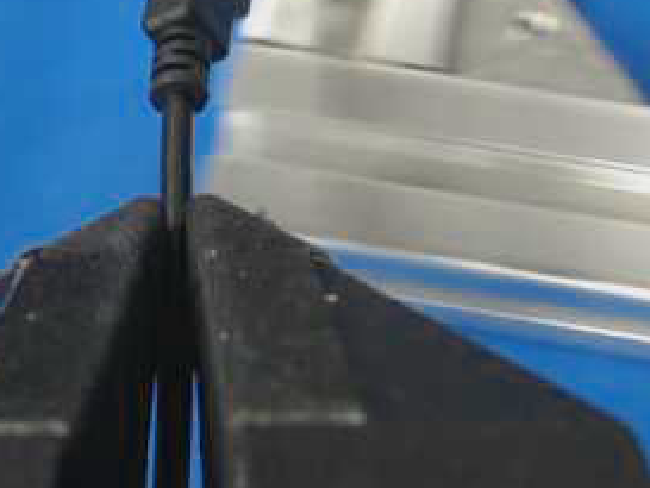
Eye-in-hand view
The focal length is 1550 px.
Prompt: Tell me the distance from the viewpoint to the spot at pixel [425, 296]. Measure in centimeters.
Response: ~23.1 centimetres

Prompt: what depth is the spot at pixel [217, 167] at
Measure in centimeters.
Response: ~22.2 centimetres

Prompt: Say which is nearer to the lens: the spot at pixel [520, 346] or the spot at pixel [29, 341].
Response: the spot at pixel [29, 341]

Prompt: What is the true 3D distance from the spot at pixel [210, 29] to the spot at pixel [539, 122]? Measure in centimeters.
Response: ~7.2 centimetres

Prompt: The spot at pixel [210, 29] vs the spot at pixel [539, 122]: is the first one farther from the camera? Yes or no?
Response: no

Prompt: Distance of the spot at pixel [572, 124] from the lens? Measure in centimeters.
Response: ~22.5 centimetres

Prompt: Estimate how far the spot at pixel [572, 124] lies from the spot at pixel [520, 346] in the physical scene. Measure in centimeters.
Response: ~3.7 centimetres

